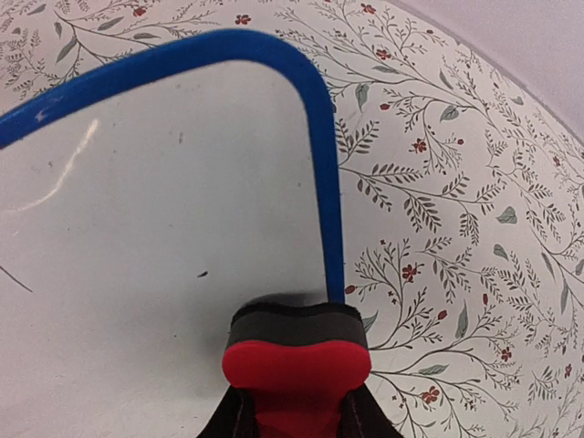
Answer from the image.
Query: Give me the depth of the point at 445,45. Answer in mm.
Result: The point at 445,45 lies at roughly 301 mm from the camera.
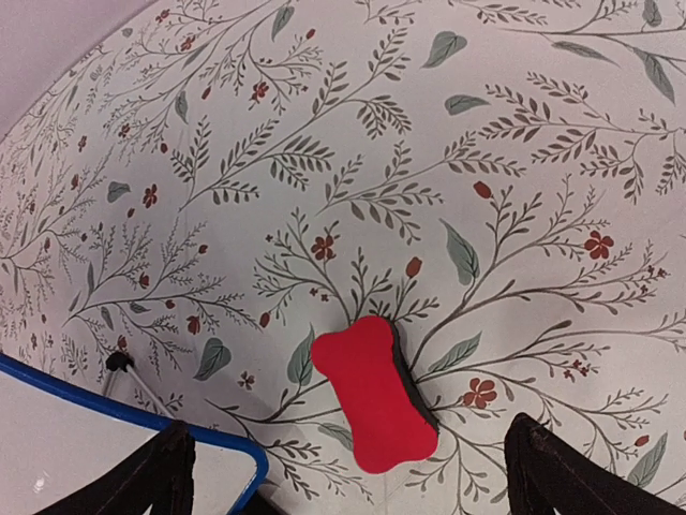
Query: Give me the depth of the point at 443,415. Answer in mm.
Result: The point at 443,415 lies at roughly 159 mm from the camera.
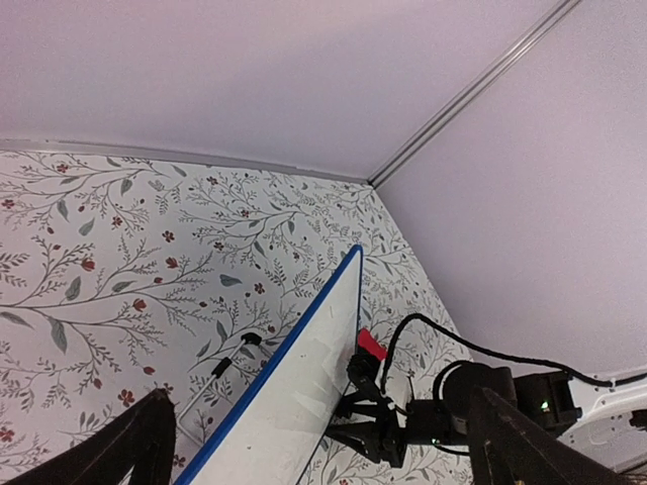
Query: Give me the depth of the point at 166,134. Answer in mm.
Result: The point at 166,134 lies at roughly 487 mm from the camera.
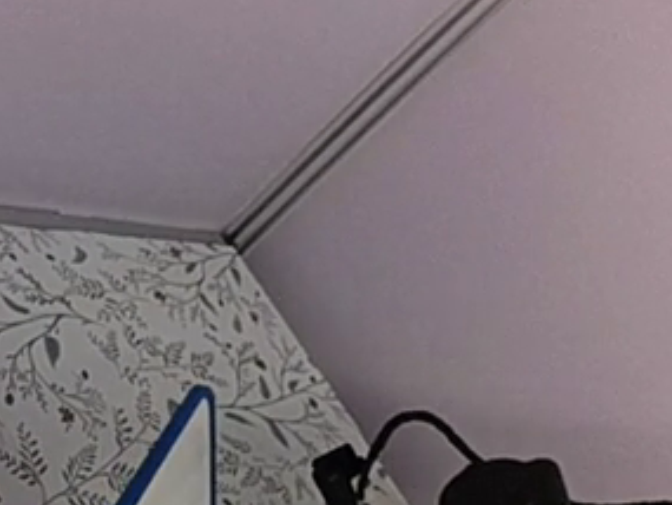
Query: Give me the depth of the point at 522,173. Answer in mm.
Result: The point at 522,173 lies at roughly 863 mm from the camera.
